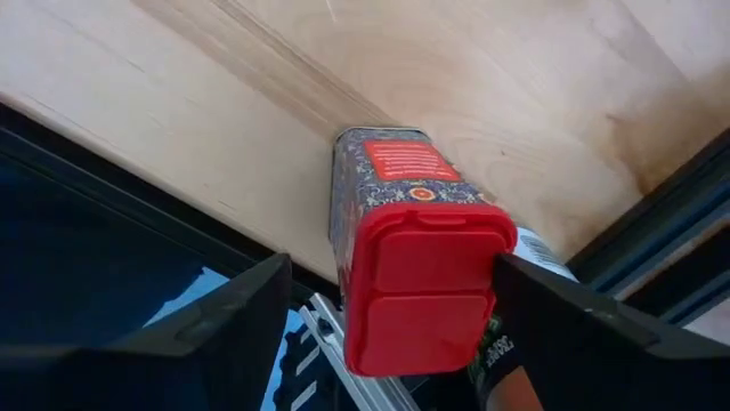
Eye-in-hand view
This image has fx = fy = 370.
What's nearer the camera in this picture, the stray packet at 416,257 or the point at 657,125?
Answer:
the stray packet at 416,257
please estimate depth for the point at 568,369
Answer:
80 mm
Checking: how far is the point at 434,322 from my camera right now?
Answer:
116 mm
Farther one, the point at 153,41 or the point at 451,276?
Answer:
the point at 153,41
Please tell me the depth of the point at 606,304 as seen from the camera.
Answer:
72 mm
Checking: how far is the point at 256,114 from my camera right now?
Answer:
176 mm
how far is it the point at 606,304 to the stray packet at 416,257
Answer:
46 mm
